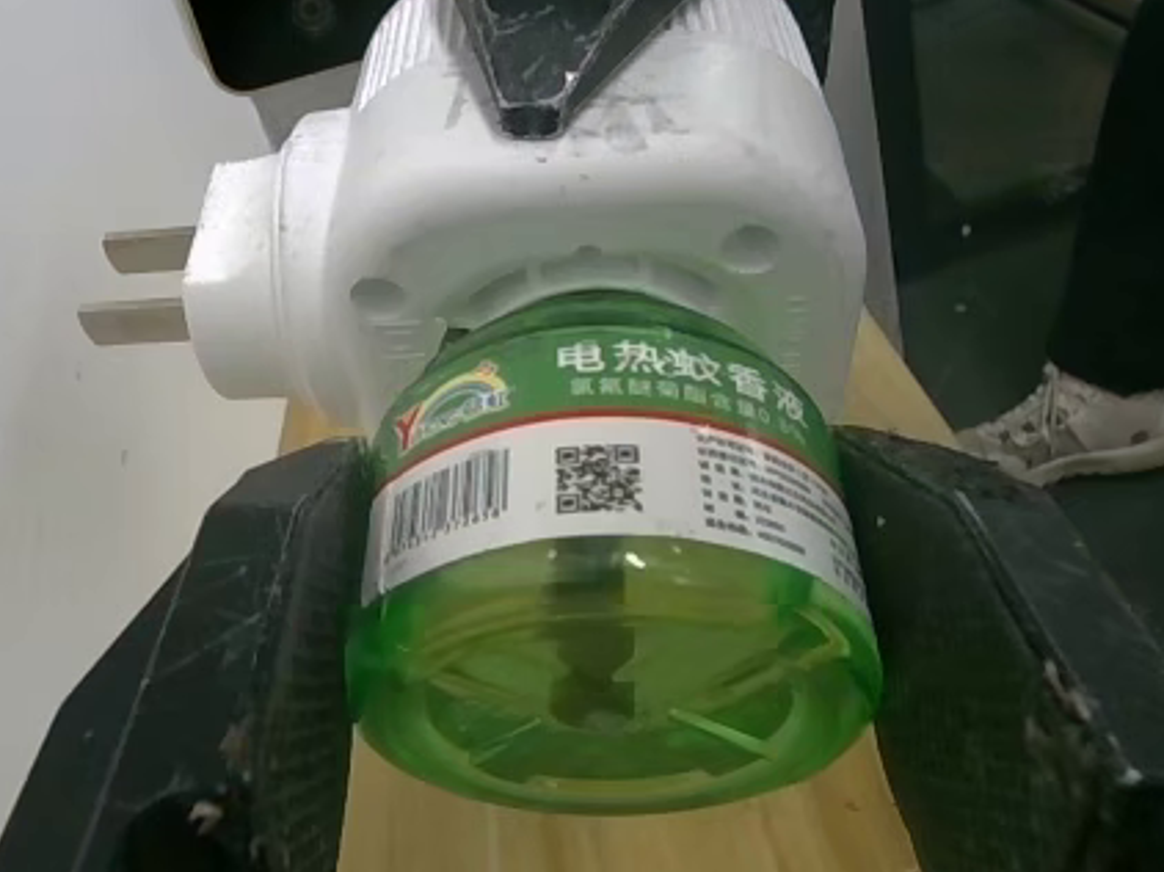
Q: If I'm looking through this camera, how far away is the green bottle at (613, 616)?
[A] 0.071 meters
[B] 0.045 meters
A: [A] 0.071 meters
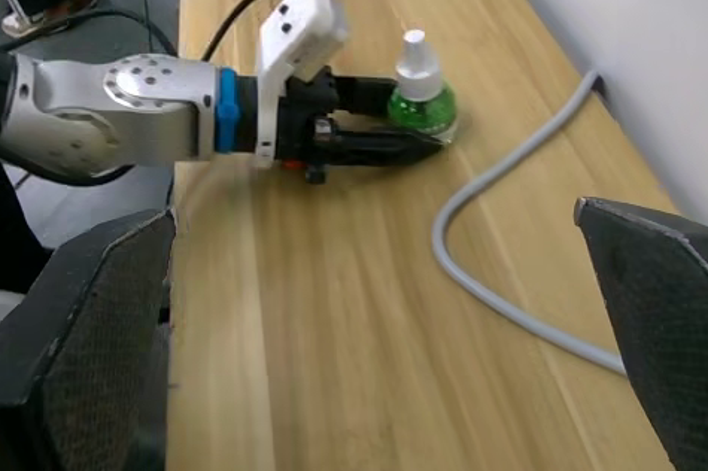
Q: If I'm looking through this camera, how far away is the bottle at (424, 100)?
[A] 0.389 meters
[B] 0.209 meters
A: [A] 0.389 meters
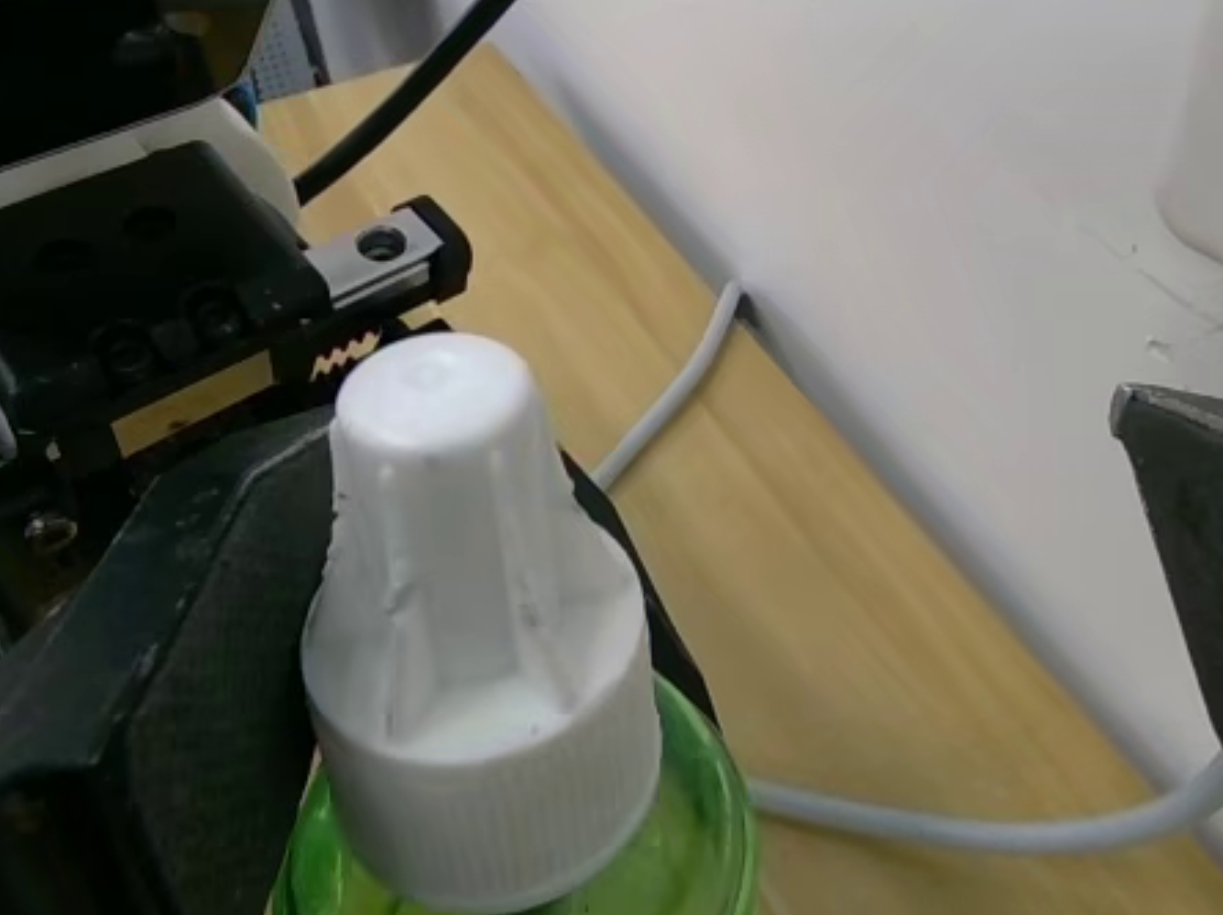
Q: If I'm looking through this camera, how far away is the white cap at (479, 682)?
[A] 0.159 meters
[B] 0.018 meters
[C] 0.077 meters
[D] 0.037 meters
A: [C] 0.077 meters
